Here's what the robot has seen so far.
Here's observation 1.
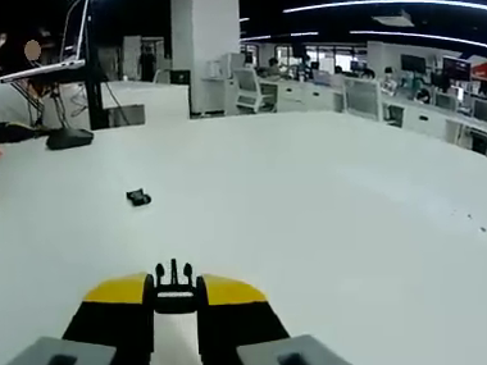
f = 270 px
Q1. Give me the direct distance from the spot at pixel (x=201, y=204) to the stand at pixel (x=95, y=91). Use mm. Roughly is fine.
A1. 842 mm

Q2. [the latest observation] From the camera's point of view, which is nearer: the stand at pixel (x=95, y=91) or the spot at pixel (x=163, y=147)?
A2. the spot at pixel (x=163, y=147)

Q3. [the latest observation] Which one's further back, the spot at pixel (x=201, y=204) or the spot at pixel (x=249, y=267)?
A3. the spot at pixel (x=201, y=204)

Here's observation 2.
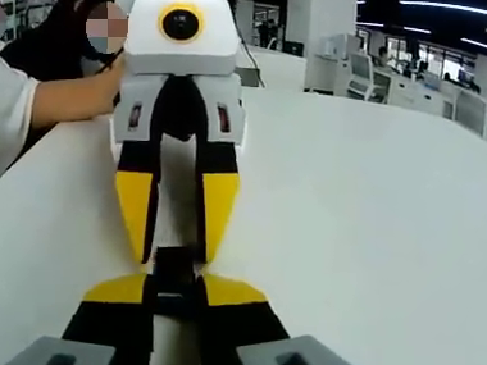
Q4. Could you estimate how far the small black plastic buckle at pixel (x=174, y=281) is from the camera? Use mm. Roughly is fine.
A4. 124 mm

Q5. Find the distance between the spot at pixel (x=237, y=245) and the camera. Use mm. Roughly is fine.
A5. 174 mm

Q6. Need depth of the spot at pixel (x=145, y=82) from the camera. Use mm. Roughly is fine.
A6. 173 mm

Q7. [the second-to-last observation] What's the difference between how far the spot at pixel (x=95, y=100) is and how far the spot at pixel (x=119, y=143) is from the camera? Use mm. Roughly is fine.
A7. 389 mm

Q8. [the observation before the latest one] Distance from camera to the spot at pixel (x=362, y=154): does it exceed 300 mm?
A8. yes

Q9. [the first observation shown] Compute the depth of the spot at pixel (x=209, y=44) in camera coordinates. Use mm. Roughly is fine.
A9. 4528 mm

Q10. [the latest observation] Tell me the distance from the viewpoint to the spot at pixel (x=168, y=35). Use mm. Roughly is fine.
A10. 148 mm

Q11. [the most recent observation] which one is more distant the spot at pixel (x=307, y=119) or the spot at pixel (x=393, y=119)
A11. the spot at pixel (x=393, y=119)

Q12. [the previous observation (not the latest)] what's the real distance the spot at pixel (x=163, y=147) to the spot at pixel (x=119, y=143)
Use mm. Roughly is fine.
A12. 99 mm

